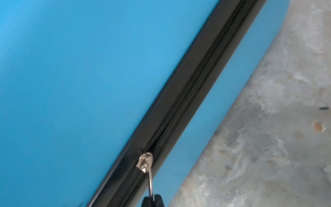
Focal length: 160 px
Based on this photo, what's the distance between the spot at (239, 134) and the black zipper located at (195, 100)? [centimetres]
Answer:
Straight line: 11.4 centimetres.
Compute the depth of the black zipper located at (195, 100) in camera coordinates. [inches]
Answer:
I'd say 4.1 inches.
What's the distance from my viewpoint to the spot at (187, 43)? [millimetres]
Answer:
That's 86 millimetres.
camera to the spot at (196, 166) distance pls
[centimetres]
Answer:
The depth is 20.0 centimetres.
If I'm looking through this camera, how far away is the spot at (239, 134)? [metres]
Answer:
Around 0.191 metres.
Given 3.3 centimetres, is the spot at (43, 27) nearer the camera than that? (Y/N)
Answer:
N
